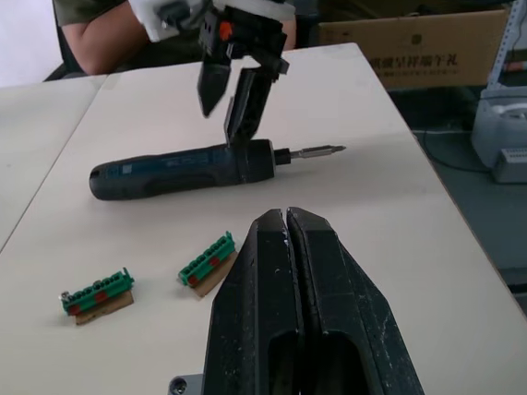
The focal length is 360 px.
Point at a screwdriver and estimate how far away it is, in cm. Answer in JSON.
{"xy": [151, 175], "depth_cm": 32.4}
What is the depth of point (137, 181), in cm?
32.5
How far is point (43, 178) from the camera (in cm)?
39.6
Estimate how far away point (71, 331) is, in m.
0.251
